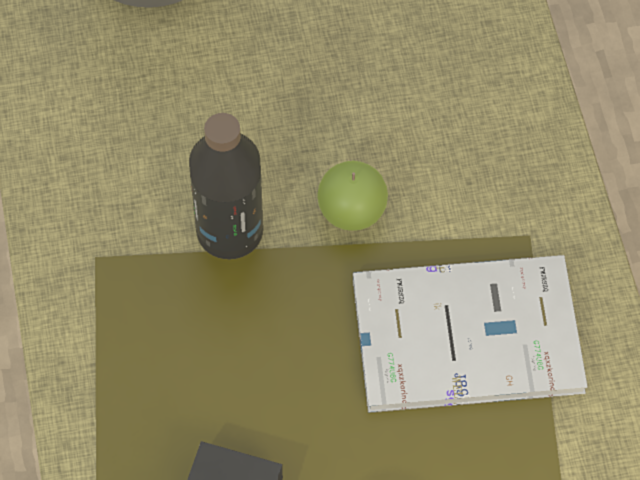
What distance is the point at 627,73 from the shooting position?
270.3 cm

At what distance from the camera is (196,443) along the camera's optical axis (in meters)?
1.642

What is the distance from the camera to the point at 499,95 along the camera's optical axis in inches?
71.46

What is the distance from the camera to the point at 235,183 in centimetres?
161.6

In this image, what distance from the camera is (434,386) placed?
165.3cm

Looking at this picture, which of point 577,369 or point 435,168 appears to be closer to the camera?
point 577,369

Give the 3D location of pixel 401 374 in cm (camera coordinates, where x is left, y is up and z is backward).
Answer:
(-7.1, -11.7, -165.9)

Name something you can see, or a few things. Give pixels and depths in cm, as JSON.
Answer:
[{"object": "bottle", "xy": [226, 189], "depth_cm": 161.8}]

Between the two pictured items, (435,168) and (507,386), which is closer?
(507,386)

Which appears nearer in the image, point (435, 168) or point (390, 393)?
point (390, 393)

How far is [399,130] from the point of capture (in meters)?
1.796

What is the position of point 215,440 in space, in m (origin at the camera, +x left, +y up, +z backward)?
(0.090, -0.173, -1.643)

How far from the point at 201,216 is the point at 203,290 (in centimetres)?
7.5

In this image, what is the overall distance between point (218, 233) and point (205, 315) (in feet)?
0.248

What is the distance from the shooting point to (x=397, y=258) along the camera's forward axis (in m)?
1.729

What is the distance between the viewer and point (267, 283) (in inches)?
67.55

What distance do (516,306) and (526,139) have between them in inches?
7.28

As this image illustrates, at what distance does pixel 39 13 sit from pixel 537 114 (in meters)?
0.493
